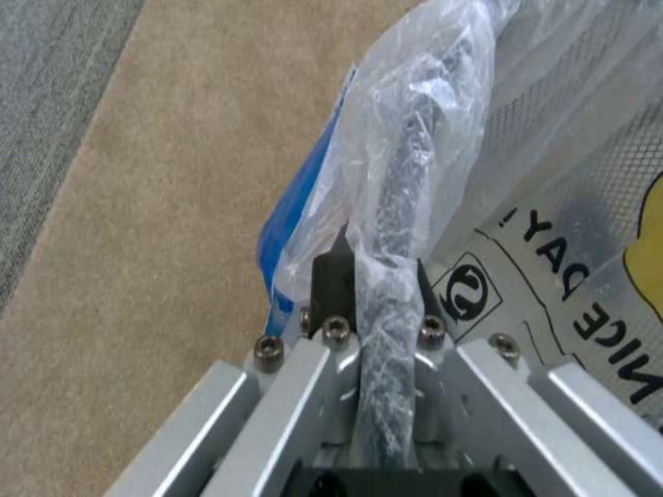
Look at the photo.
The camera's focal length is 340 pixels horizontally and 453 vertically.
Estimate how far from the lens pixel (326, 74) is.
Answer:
About 0.546 m
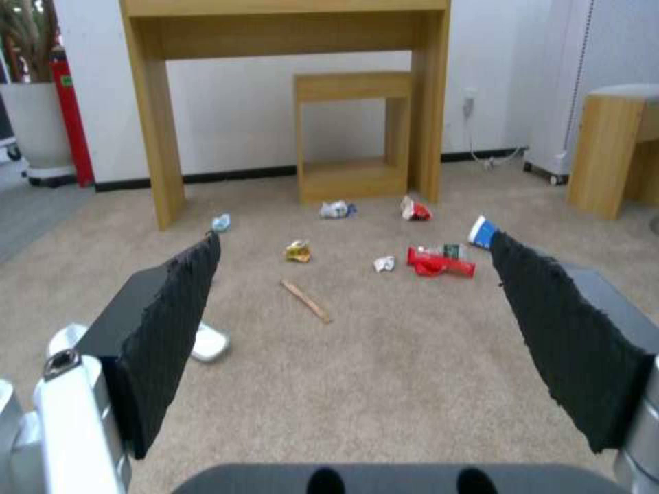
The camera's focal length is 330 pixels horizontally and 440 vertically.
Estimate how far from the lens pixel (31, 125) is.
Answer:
About 1.984 m
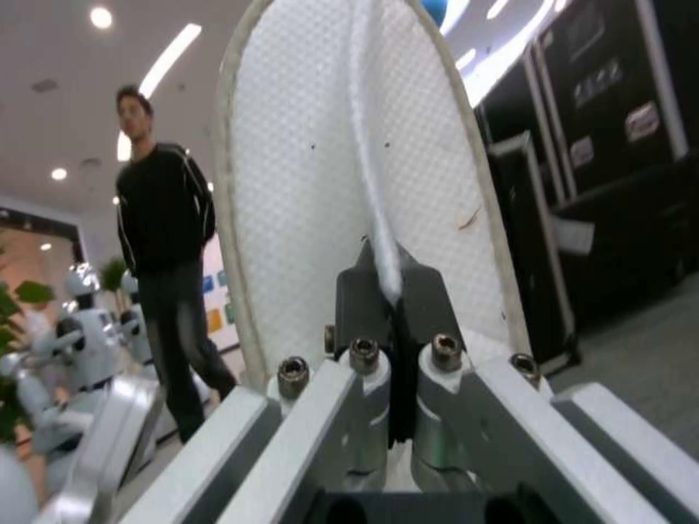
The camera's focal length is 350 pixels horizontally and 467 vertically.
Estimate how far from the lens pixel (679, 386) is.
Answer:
About 0.963 m
